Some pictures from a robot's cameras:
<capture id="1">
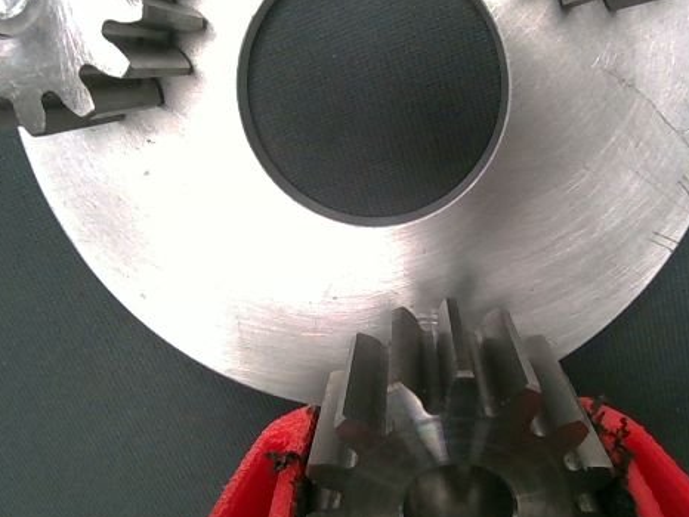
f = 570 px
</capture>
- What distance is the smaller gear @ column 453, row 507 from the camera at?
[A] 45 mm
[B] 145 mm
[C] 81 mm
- C
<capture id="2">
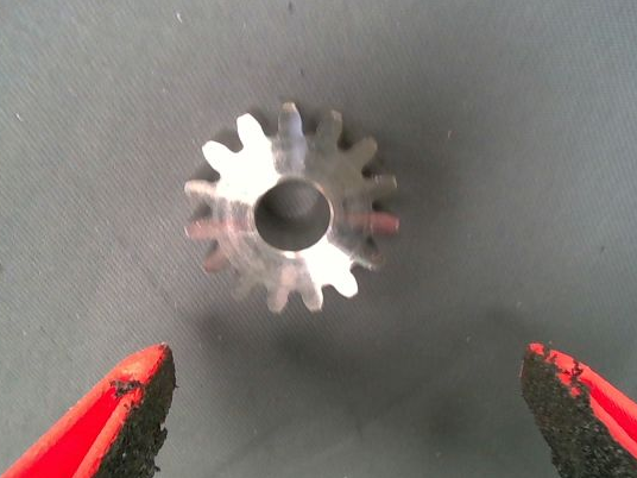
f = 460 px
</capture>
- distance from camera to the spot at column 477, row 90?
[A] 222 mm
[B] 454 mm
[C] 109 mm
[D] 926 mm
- C
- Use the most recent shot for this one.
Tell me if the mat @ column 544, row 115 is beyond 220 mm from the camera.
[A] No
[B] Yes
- A
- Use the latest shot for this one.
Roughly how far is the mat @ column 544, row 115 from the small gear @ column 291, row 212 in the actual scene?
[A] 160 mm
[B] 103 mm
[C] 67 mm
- C
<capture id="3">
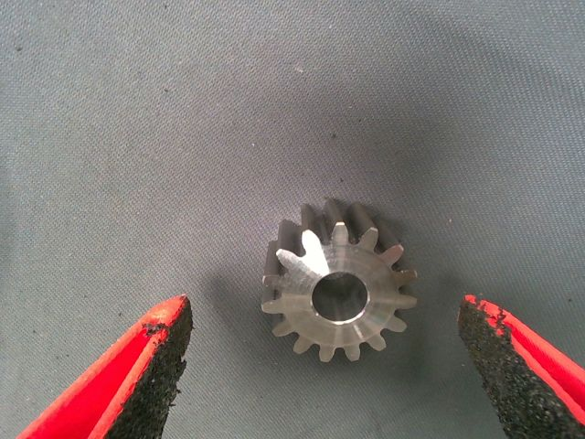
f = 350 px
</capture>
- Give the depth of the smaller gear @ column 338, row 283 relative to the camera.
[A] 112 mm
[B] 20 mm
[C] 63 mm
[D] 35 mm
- A
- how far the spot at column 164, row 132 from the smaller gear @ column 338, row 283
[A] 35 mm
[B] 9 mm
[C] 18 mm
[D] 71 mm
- D
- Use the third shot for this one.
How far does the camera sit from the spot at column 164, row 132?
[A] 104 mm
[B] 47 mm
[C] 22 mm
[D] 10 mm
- A
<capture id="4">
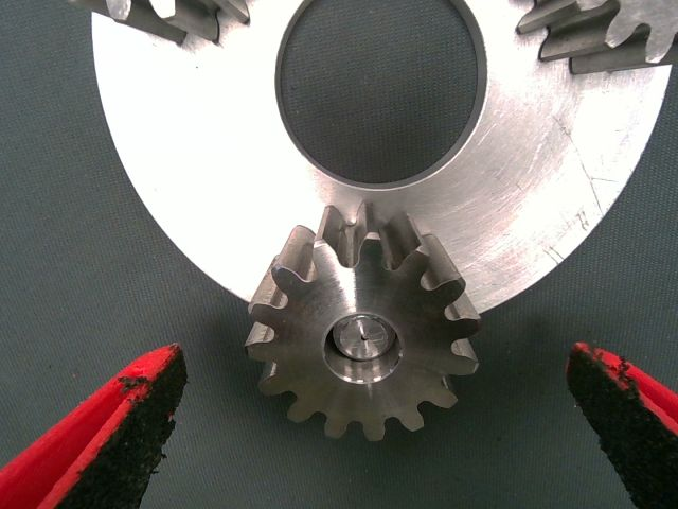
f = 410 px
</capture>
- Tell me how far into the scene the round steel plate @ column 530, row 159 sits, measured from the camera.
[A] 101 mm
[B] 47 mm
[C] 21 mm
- A
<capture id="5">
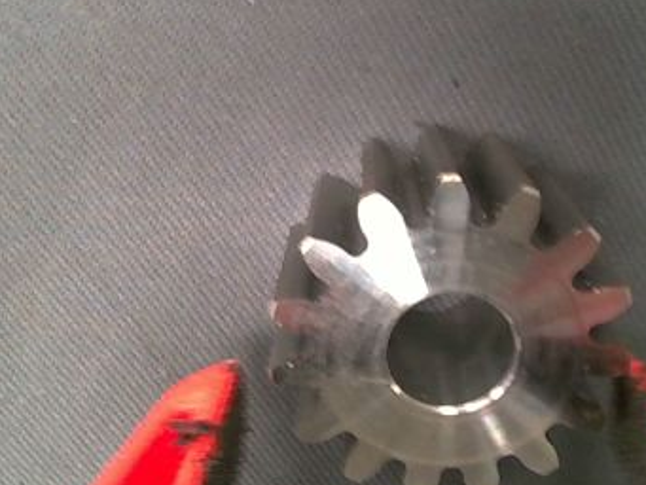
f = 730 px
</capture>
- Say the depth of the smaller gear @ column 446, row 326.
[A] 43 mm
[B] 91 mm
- B
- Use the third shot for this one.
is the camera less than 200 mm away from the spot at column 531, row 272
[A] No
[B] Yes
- B
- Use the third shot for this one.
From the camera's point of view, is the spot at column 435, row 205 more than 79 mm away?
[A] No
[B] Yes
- B
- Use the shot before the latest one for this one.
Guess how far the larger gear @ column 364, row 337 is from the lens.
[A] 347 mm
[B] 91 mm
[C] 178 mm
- B
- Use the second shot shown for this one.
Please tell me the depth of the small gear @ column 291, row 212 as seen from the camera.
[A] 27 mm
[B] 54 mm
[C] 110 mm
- C
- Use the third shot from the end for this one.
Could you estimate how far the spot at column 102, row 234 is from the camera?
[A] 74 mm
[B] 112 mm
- B
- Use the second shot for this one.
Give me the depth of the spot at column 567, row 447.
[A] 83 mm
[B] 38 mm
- A
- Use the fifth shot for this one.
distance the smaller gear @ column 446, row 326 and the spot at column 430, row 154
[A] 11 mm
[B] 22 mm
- B
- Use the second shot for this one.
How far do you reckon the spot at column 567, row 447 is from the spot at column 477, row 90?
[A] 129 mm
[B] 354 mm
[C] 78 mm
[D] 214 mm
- C
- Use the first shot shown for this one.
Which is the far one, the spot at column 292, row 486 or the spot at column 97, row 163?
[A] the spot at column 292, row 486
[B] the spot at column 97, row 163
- B
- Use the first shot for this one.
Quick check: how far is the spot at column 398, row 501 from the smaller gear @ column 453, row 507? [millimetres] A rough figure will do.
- 10 mm
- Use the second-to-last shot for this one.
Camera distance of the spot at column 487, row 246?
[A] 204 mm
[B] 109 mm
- B
